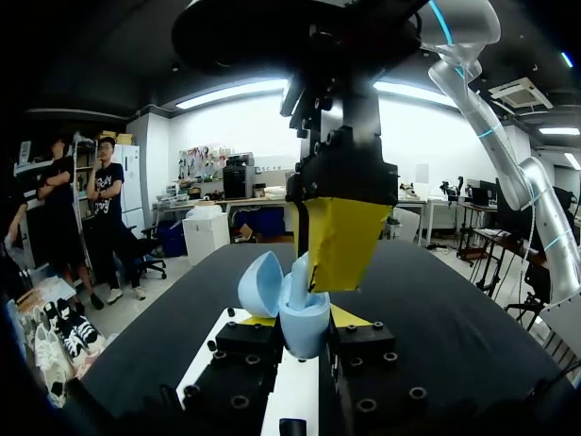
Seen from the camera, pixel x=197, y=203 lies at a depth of 2.60 meters.
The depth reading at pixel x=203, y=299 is 0.34 meters.
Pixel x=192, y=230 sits 2.11 meters from the camera.
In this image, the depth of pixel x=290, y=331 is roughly 0.09 meters.
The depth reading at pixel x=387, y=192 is 0.05 meters.
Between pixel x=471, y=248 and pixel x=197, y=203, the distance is 3.91 meters.
